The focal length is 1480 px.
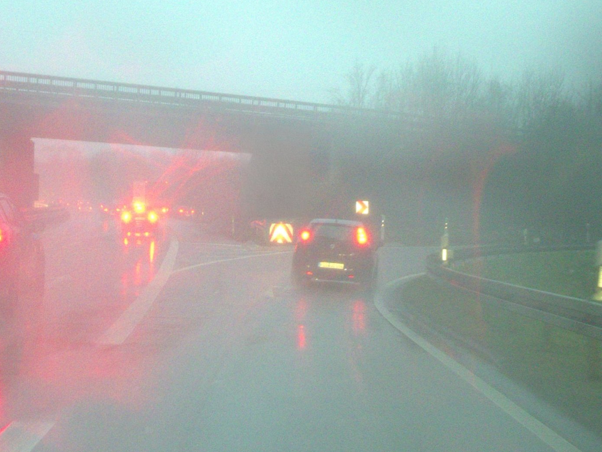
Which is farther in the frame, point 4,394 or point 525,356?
point 4,394

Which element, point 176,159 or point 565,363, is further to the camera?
point 176,159

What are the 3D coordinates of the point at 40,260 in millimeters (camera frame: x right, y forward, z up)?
(-3081, 17470, -406)

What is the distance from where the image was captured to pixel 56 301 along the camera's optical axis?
1743 centimetres

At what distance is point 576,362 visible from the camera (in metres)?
14.3

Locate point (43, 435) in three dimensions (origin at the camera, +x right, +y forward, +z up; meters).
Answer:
(-1.69, 9.70, -1.37)

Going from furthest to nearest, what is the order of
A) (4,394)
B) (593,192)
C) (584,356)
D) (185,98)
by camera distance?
(185,98) > (4,394) > (584,356) > (593,192)

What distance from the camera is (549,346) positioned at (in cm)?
1554

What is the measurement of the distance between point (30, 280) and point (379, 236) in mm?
42640

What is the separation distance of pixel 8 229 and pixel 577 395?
754 cm

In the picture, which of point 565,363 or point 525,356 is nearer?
point 565,363

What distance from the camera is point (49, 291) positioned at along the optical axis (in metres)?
17.5

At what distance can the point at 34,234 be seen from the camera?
1744 cm

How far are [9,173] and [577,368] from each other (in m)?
7.62

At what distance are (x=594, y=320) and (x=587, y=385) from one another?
1.97 ft

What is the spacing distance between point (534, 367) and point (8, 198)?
702 centimetres

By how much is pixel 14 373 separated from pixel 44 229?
1717 mm

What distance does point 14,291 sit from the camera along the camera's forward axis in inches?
682

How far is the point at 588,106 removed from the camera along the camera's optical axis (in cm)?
1283

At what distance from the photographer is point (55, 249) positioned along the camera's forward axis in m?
17.5

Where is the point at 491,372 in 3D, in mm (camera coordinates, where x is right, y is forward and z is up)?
(1649, 12831, -1254)

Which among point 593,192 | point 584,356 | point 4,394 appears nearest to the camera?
point 593,192

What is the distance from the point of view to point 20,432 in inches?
383
